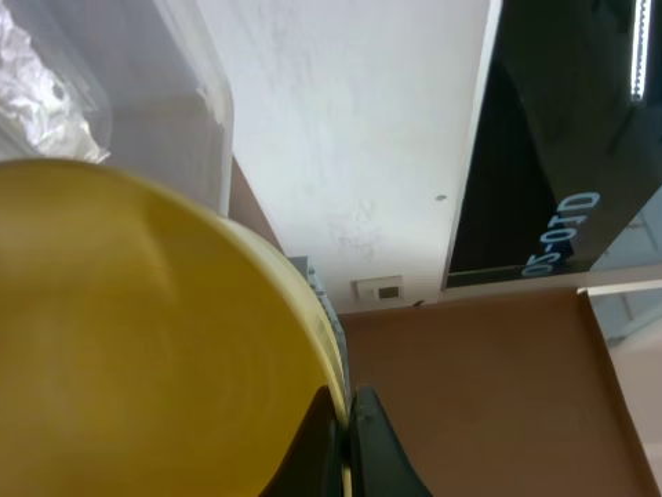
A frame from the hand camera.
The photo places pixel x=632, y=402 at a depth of 140.0 cm.
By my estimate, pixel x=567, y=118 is 68.2 cm from the camera.
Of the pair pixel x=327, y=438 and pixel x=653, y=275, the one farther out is pixel x=653, y=275.
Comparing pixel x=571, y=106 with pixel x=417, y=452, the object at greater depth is pixel x=417, y=452.
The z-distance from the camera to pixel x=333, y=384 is 9.1 cm.
